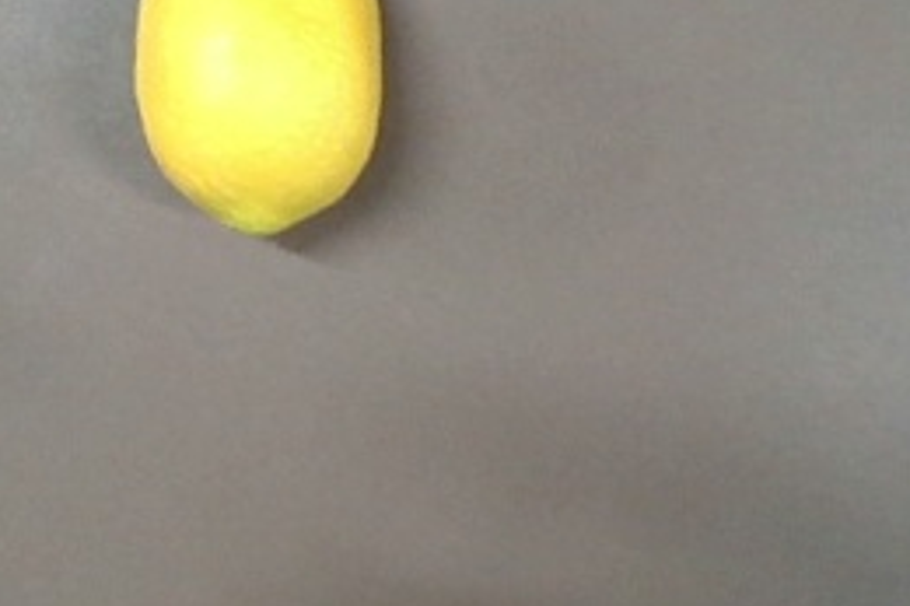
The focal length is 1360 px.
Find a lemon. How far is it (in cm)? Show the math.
Position in the image: (260, 8)
Endpoints: (138, 54), (379, 54)
Size in pixels = 379 - 138 = 241 px
True size: about 5.7 cm
Distance = focal length * true size / size in pixels = 1360 * 5.7 / 241 = 32.2 cm
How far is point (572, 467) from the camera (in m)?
0.387
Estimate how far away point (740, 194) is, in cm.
38.1
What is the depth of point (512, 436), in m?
0.386
